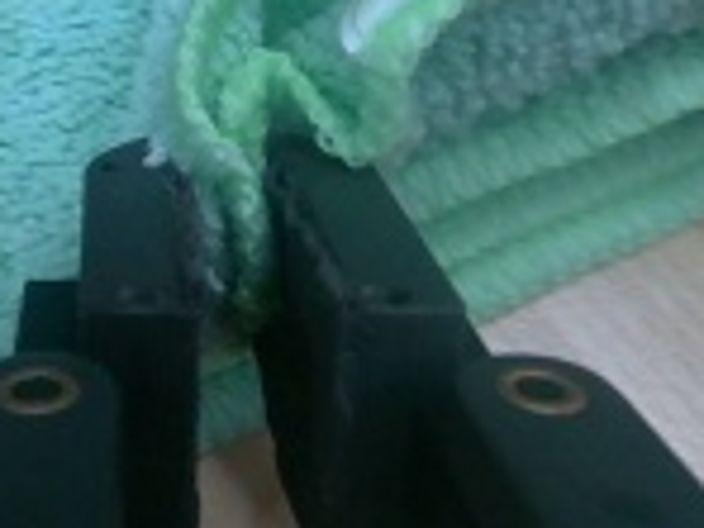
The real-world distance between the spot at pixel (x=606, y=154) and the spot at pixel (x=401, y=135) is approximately 2.3 cm.
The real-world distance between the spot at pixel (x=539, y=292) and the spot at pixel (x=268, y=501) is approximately 3.3 cm.
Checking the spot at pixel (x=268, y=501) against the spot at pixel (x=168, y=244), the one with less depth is the spot at pixel (x=168, y=244).
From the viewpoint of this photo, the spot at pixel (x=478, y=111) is 10.0 cm away.
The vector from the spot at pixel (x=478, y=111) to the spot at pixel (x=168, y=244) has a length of 3.5 cm.
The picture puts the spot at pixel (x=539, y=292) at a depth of 10.7 cm.
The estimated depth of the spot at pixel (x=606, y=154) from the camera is 10.8 cm.
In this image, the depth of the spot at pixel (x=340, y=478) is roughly 7.6 cm.
